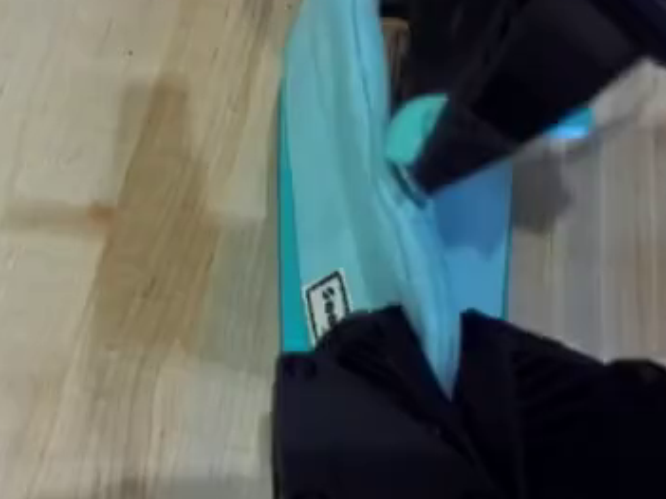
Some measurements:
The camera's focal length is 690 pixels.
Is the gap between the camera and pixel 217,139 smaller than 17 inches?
Yes
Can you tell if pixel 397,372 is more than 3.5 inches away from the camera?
Yes
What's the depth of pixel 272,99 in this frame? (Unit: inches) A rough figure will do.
13 inches
